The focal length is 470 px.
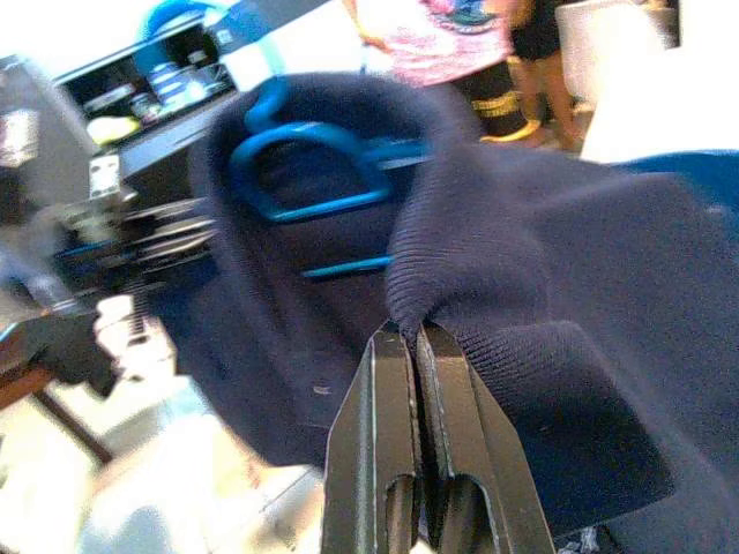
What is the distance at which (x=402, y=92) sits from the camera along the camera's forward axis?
0.13 metres

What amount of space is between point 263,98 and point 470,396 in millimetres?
105

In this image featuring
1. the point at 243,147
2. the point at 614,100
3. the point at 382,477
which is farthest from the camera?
the point at 614,100

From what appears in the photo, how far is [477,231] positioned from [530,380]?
0.04 metres

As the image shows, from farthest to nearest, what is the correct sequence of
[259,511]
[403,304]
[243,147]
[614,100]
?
[259,511] → [614,100] → [243,147] → [403,304]

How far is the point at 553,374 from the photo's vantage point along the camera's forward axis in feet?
0.35

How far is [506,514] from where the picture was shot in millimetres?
61

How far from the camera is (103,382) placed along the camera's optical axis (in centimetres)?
89.1

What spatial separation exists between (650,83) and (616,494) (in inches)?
29.02

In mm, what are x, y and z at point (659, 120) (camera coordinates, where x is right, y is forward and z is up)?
(422, 674, 217)

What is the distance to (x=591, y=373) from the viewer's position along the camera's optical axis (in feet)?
0.36

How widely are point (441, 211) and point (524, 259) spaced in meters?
0.03

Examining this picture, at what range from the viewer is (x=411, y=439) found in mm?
70

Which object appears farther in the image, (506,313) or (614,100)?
(614,100)

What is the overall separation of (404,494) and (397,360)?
0.073 ft

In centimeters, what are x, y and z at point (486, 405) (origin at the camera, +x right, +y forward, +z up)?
(1.9, 7.5, -2.2)

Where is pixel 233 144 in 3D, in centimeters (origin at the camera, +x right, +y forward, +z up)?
(-4.4, 15.2, 4.1)

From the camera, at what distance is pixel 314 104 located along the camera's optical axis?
0.450ft

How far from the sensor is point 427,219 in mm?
111

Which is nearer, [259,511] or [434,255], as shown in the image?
[434,255]

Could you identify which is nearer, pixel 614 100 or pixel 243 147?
pixel 243 147

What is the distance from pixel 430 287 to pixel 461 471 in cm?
4.4

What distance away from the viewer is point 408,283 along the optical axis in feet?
0.33
